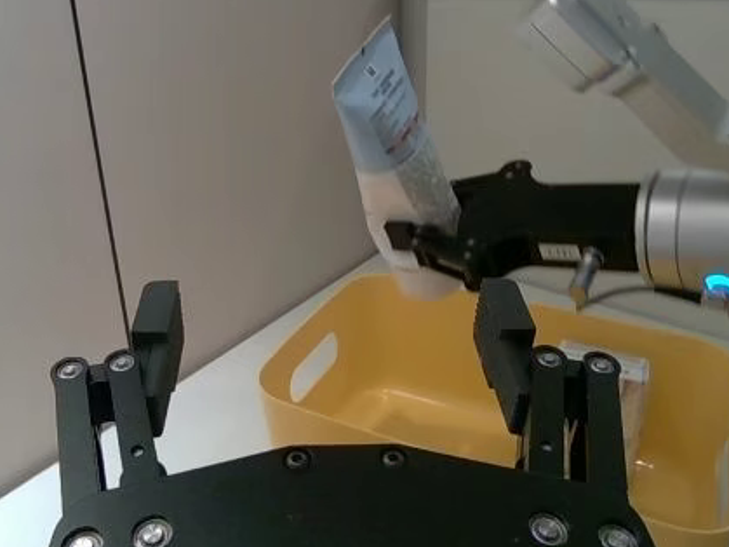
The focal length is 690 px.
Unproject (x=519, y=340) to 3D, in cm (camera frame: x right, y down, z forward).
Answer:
(3.7, 1.6, 16.9)

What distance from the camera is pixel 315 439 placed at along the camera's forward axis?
444 millimetres

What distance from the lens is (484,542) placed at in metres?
0.112

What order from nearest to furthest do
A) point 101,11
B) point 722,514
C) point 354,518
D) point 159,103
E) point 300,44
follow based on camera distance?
point 354,518, point 722,514, point 101,11, point 159,103, point 300,44

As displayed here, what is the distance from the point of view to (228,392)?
2.156 ft

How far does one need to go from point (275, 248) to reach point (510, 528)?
2.087ft

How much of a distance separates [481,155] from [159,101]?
38.9 cm

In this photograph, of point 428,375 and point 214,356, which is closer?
point 428,375

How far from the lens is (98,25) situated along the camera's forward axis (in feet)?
1.523

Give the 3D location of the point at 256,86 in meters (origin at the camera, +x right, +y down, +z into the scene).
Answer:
(-0.100, -0.174, 0.621)

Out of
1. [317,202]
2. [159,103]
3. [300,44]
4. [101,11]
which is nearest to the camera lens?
[101,11]

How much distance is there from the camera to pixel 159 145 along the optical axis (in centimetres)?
55.1

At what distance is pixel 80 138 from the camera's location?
1.597 feet

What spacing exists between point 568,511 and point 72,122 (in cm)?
45.9

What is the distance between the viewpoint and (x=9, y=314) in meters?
0.487

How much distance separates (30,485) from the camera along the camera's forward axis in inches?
20.84

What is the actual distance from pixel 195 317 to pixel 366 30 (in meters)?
0.354

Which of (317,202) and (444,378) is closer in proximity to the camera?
(444,378)

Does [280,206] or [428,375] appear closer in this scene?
[428,375]

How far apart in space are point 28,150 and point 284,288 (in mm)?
360

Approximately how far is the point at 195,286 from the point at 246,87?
0.637 feet

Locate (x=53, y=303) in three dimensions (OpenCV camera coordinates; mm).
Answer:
(-242, 24, 517)

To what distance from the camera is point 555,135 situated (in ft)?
2.330
